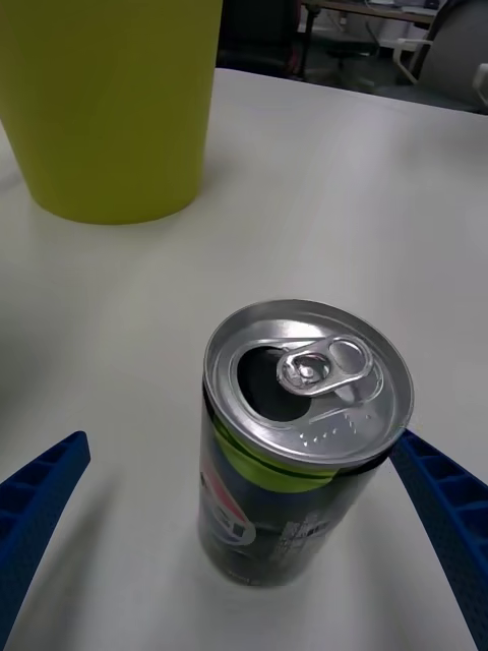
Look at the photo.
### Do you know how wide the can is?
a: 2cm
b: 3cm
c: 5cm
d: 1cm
c

